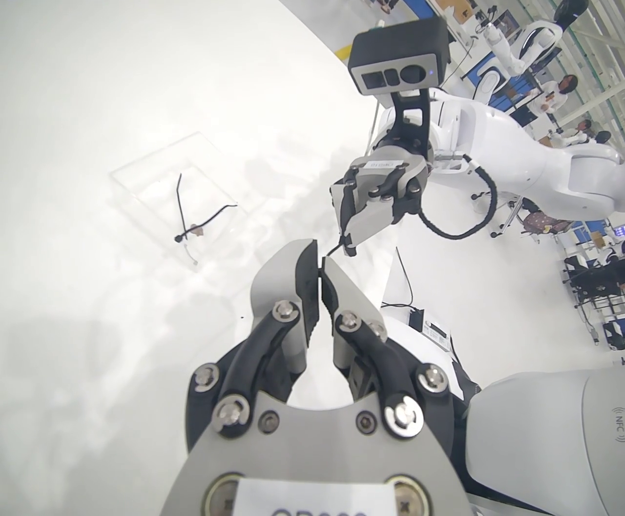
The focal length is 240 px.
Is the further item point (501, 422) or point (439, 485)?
point (501, 422)

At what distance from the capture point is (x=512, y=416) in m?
0.315

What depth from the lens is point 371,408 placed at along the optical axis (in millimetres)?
61

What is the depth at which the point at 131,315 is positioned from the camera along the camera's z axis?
0.583 feet

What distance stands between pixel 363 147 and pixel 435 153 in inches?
8.33

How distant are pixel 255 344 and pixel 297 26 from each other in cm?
67.9

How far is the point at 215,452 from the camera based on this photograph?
0.178 ft

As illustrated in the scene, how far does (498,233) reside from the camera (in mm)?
2454

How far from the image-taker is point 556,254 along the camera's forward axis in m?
3.845

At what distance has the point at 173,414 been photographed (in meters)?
0.172

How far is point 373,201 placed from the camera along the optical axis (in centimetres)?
19.6

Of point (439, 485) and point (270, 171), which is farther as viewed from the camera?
point (270, 171)

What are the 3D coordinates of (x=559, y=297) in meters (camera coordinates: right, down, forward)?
(3.352, 0.561, 3.020)

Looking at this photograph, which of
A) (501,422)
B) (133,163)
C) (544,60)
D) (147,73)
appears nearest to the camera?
(133,163)

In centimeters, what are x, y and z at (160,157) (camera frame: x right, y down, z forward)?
(-16.2, -10.3, 23.1)

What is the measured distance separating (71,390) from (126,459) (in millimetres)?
61

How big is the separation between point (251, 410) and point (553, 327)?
3.689 m

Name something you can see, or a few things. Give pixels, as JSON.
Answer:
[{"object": "shallow clear plastic tray", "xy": [160, 153]}]
